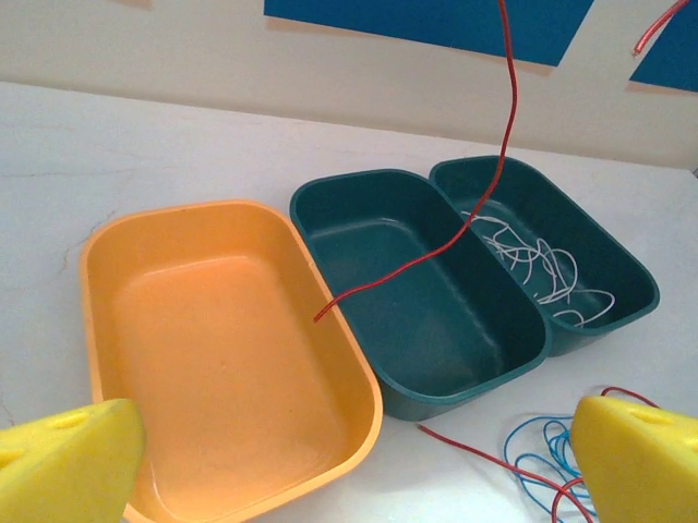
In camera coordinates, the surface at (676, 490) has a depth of 6.5 cm.
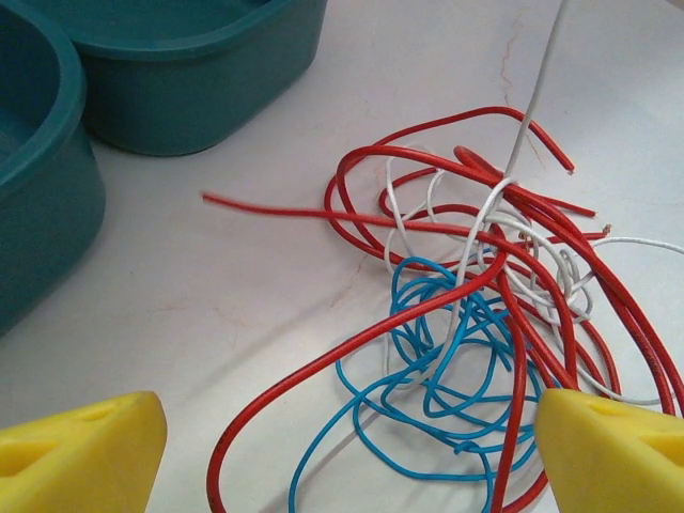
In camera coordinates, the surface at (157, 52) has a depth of 13.9 cm.
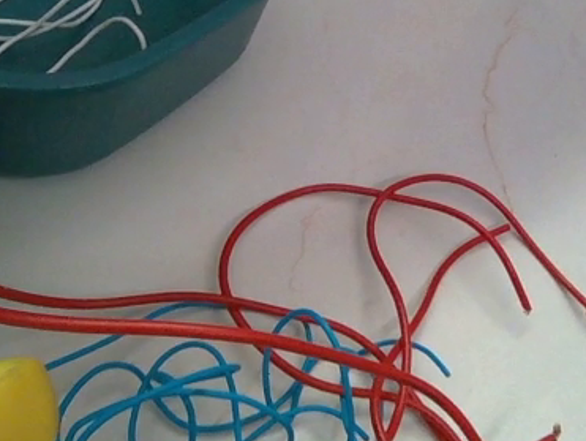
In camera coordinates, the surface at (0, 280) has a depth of 20.2 cm.
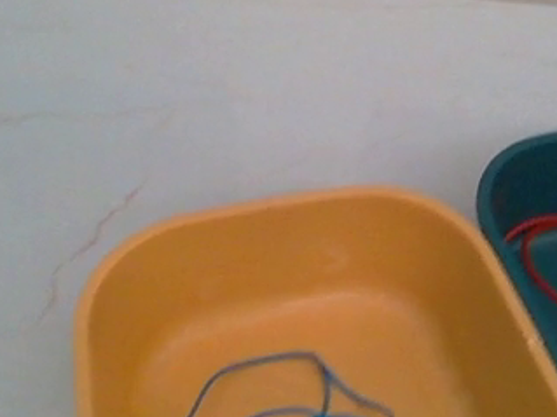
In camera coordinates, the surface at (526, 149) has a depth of 30.9 cm.
